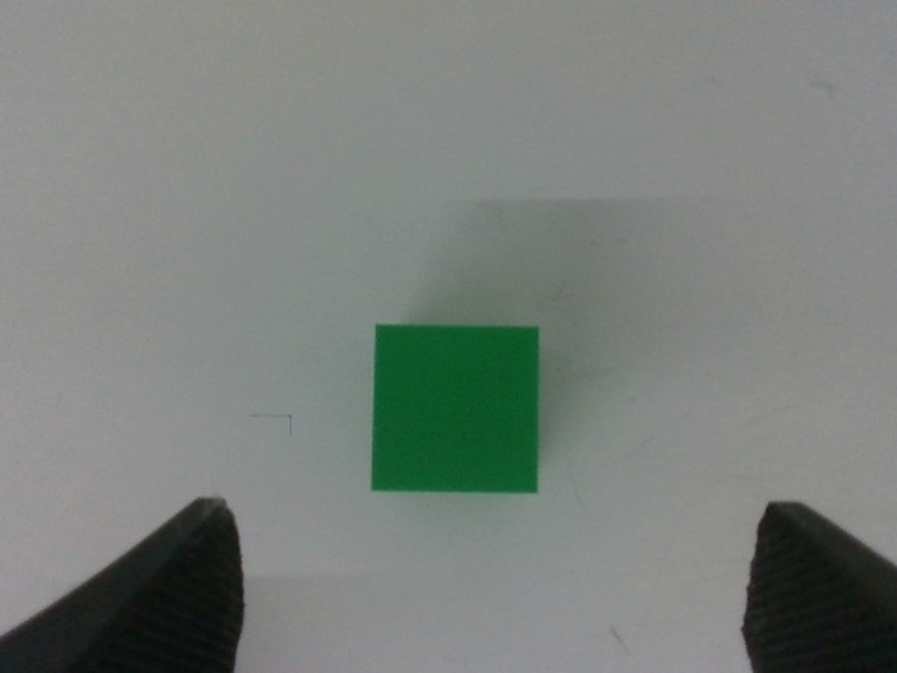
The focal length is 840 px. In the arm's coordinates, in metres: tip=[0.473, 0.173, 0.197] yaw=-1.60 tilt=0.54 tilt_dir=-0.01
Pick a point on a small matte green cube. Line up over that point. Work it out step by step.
Small matte green cube: at (456, 434)
Where the gripper would land: (474, 528)
Offset right in the image ≈ -0.005 m
Offset up in the image ≈ 0.029 m
Image right, in the arm's axes = (cos(yaw), sin(yaw)) = (cos(-1.60), sin(-1.60)) = (-0.029, -1.000)
Image up, in the arm's axes = (-sin(yaw), cos(yaw)) = (1.000, -0.029)
Move = offset right × image right + offset up × image up = -0.005 × (-0.029, -1.000) + 0.029 × (1.000, -0.029) = (0.029, 0.004) m
New position = tip + move = (0.473, 0.173) + (0.029, 0.004) = (0.502, 0.177) m
Length of the move = √(0.029² + 0.004²) = 0.029 m
Lined up to begin with (within 0.02 m)? 0.029 ≥ 0.02, so no
